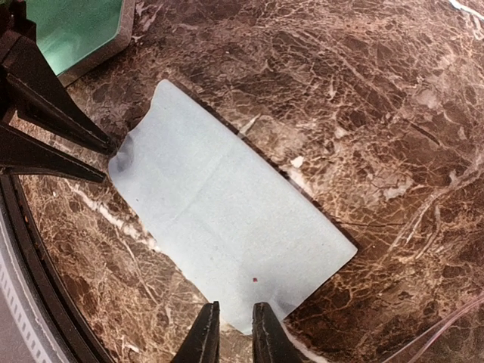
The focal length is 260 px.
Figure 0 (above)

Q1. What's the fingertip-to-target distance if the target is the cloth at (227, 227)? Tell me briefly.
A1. Approximately 43 millimetres.

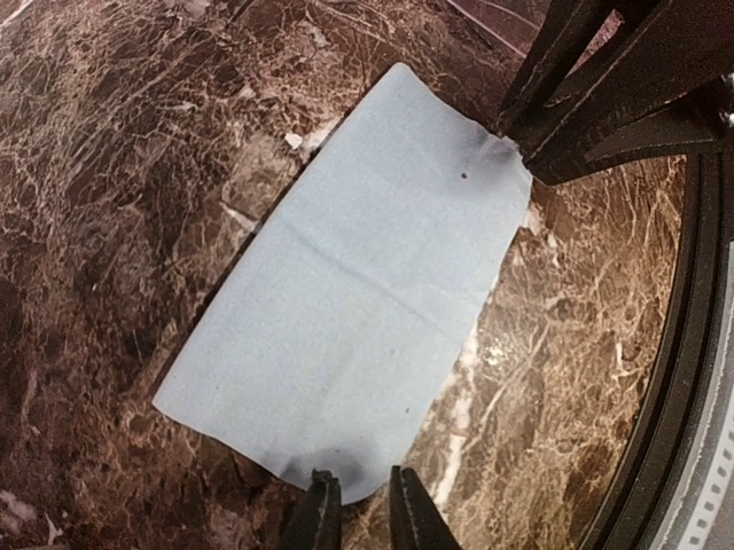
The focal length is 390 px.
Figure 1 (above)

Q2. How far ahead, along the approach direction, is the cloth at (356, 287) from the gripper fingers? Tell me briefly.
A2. 41 millimetres or so.

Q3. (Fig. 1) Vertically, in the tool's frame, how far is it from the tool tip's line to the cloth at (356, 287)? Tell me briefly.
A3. A correction of 38 millimetres up.

